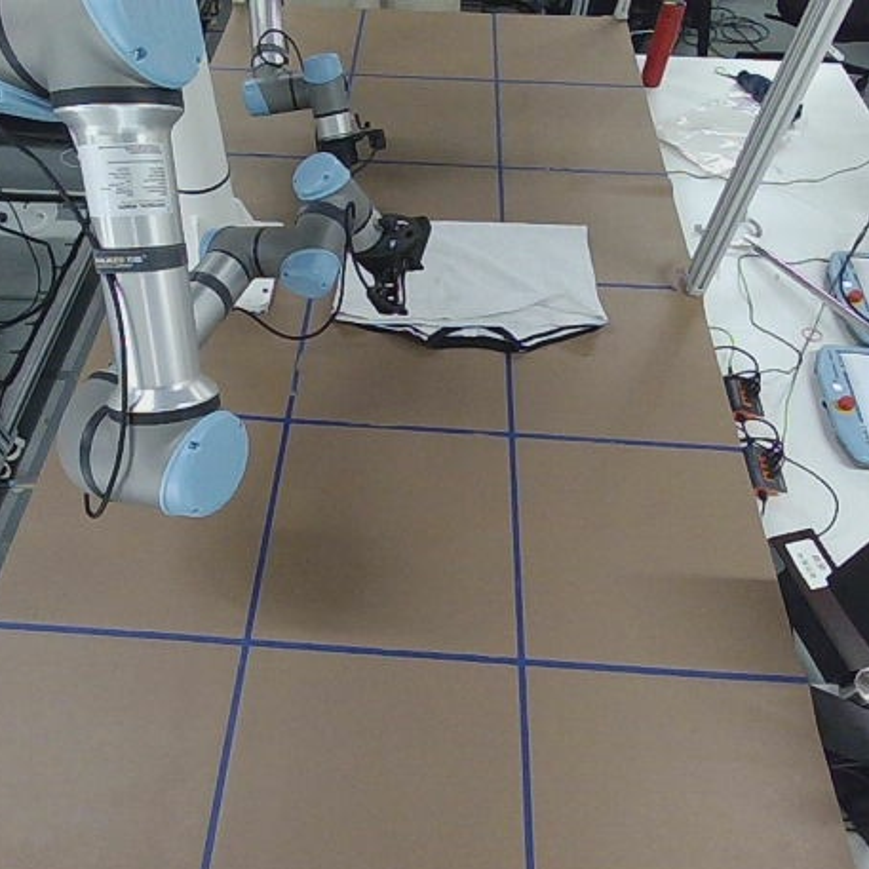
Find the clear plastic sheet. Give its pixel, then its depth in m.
(714, 126), 1.973 m
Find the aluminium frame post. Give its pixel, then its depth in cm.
(824, 31), 101.2 cm
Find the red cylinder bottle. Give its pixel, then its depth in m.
(666, 29), 1.991 m
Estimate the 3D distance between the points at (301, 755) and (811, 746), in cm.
68.4
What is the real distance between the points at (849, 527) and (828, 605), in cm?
24.6
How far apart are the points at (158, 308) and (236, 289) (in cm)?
32.7
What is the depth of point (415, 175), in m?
1.68
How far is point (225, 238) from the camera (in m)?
1.02
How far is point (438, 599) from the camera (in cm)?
106.1
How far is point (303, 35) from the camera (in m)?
2.08
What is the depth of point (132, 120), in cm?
61.9
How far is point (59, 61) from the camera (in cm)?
59.1
